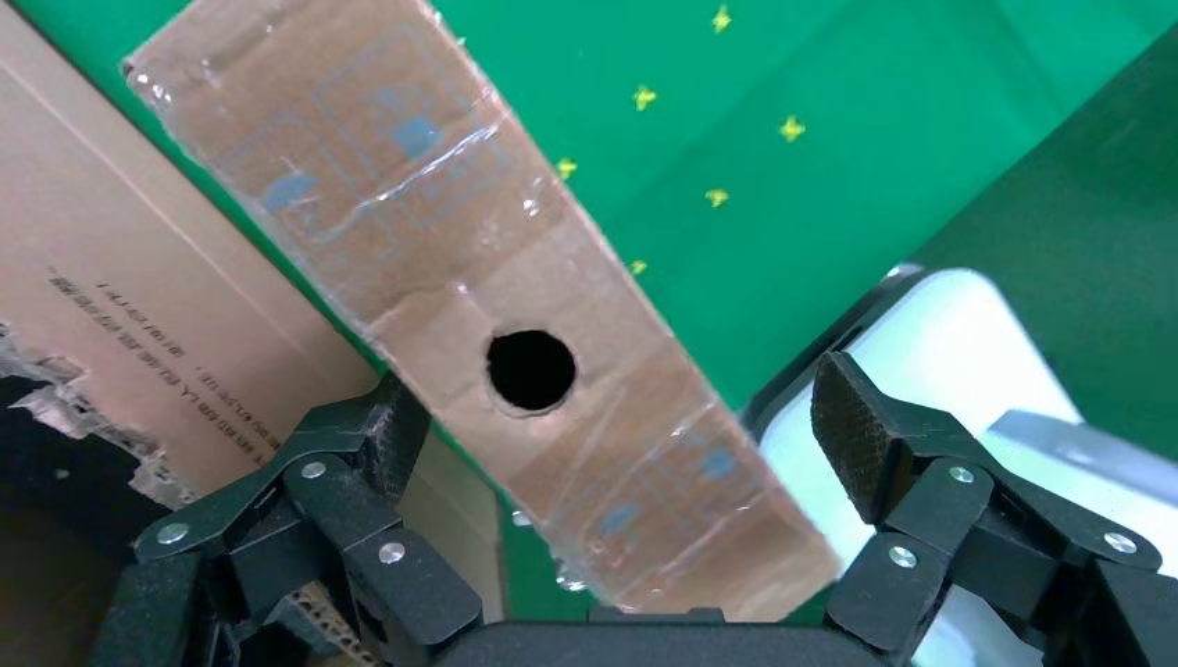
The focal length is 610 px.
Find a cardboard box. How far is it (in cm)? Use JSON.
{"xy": [329, 103], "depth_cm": 11.7}
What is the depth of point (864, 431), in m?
0.132
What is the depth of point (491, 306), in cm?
13.1
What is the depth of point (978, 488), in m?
0.103
